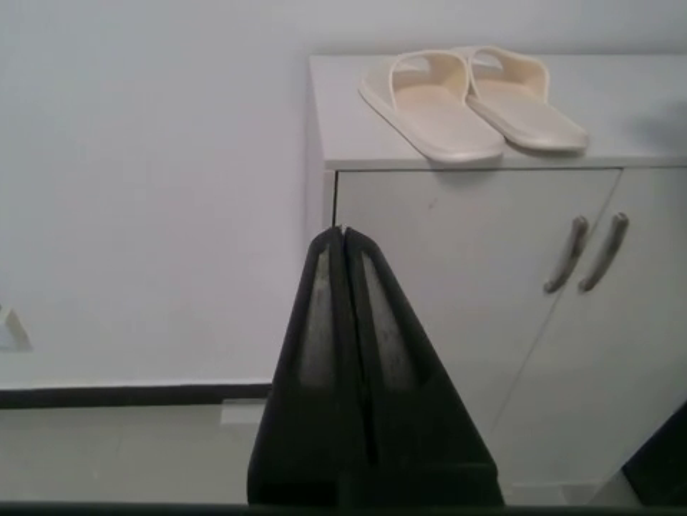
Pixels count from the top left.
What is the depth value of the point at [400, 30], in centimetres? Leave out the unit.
52.6
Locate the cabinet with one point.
[450, 245]
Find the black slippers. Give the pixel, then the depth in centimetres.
black slippers not found
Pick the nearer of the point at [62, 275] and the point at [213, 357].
point at [62, 275]
